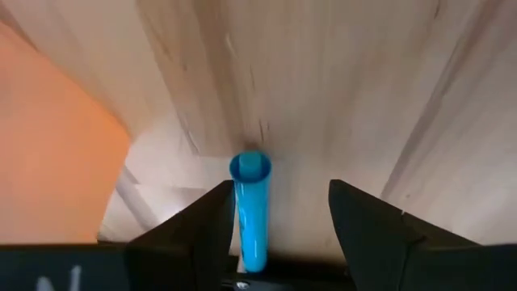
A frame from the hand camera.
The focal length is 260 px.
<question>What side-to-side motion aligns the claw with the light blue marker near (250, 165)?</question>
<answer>That's 0.014 meters left.</answer>
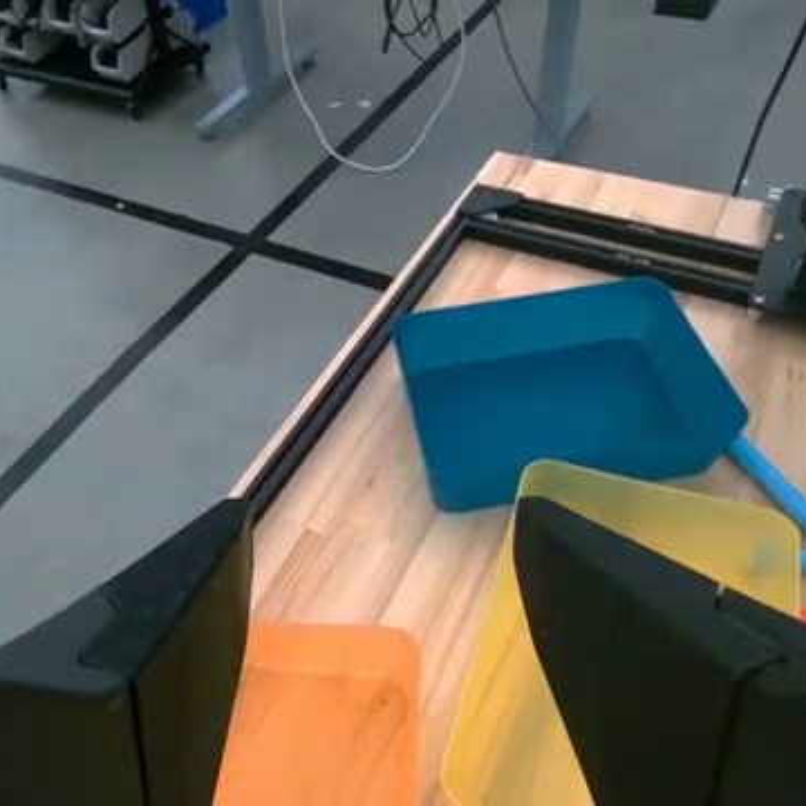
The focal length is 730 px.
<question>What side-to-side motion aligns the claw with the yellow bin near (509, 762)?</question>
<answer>That's 0.111 meters right.</answer>
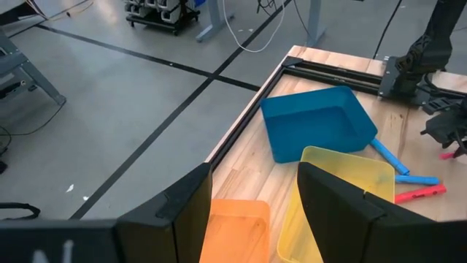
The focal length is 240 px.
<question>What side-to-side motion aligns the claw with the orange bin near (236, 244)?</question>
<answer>That's 0.010 meters left.</answer>
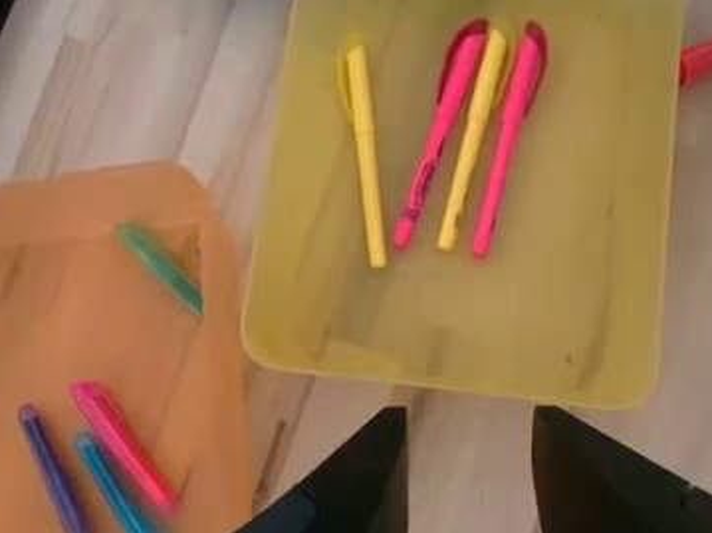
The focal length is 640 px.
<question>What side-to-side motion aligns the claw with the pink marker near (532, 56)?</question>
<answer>That's 0.054 meters right.</answer>
